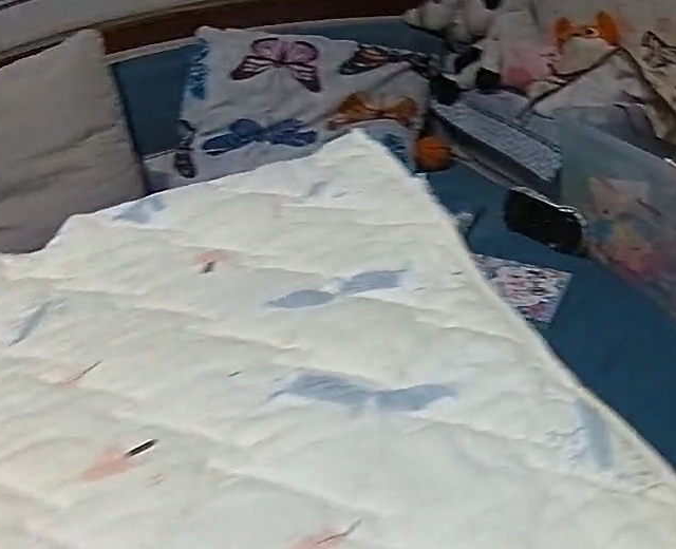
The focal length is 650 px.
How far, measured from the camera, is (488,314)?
373 millimetres

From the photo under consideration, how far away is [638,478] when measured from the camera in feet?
0.818

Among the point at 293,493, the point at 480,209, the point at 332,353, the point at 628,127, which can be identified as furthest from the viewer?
the point at 480,209

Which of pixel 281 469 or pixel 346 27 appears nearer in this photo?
pixel 281 469

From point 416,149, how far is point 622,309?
29.88 inches

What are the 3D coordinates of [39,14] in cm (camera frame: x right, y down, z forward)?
(-105.0, -96.3, 197.5)

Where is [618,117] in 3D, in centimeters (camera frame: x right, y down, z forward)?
(50.2, -32.2, 113.3)

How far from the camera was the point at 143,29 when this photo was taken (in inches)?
68.22

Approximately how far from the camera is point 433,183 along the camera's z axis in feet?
4.864

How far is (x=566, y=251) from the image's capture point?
1.108 metres

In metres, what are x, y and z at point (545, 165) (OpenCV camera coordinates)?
(0.396, -0.231, 1.243)

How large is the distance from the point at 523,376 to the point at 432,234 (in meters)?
0.156

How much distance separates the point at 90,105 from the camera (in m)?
1.415

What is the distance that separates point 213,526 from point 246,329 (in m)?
0.148

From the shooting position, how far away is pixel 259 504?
0.259 m

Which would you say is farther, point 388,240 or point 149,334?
point 388,240

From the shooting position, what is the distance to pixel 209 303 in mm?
415

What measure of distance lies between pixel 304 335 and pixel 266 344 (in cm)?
2.2

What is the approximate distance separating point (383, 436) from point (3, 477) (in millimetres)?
195

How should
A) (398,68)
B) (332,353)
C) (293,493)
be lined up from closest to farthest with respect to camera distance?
(293,493) → (332,353) → (398,68)

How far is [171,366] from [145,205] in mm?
235

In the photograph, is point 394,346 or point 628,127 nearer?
point 394,346

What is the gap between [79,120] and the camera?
1.406 meters
